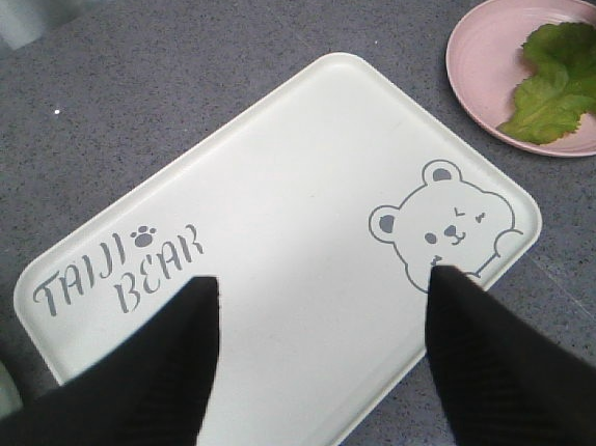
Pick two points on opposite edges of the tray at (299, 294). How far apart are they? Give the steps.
Physical size ≈ 26.1 cm
Endpoints: (167, 165), (393, 385)
Size in the image = √((393 − 167)² + (385 − 165)²) = 315 px
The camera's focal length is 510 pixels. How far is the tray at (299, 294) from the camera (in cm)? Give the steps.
Distance = focal length × physical size ÷ size in the image = 510 × 26.1 ÷ 315 = 42.3 cm
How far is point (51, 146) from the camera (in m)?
0.481
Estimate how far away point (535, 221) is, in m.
0.429
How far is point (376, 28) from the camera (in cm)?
54.5
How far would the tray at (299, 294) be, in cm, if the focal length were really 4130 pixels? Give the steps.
Distance = focal length × physical size ÷ size in the image = 4130 × 26.1 ÷ 315 = 342.2 cm
